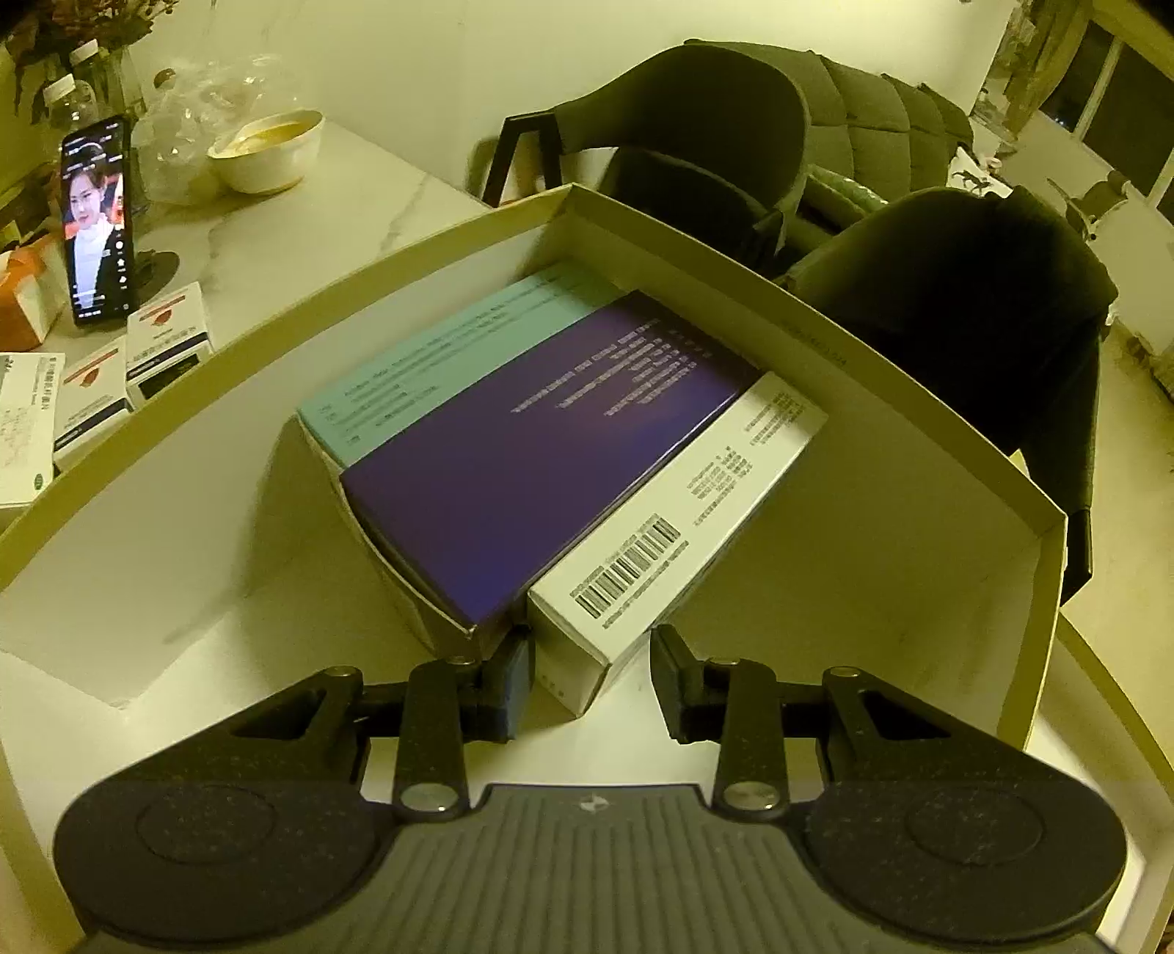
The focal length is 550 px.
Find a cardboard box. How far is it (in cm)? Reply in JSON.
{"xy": [593, 607], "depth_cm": 14.0}
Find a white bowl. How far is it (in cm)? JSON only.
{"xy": [271, 153], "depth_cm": 33.9}
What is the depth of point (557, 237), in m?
0.218
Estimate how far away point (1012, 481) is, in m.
0.146
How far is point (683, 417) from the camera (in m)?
0.178
